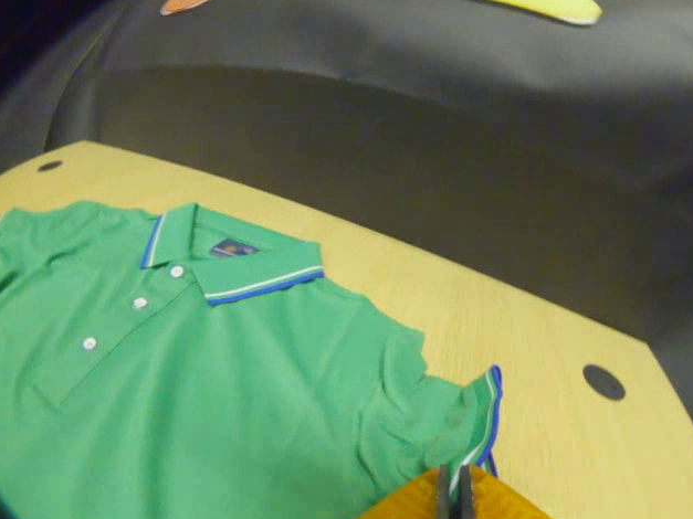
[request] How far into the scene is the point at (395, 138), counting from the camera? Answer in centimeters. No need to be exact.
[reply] 37
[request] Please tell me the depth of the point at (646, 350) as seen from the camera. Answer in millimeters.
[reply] 330
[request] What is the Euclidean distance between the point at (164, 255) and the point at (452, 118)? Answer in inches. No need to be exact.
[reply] 12
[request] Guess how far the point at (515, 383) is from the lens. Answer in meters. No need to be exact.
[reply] 0.24
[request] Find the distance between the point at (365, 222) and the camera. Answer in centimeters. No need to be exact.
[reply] 45
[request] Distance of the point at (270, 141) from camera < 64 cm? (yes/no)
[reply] yes
